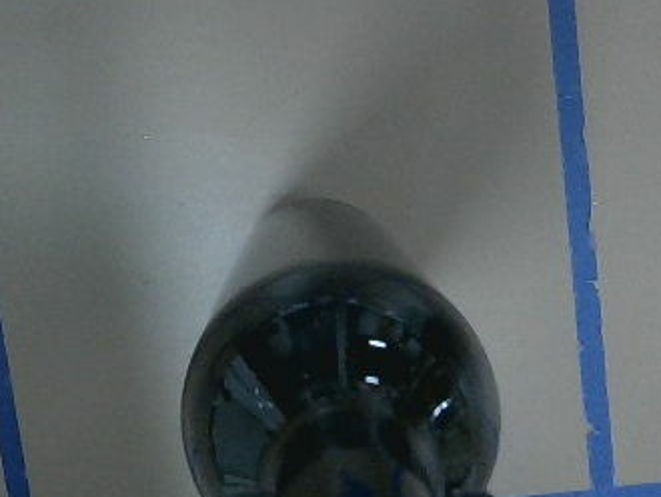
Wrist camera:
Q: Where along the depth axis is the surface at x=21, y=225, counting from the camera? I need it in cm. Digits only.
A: 37
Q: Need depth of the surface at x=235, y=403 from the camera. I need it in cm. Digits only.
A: 21
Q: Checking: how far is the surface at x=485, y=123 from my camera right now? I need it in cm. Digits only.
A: 36
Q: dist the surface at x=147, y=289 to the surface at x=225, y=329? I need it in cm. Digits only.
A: 17
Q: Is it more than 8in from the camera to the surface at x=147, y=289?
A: yes
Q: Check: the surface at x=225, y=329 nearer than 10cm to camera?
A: no
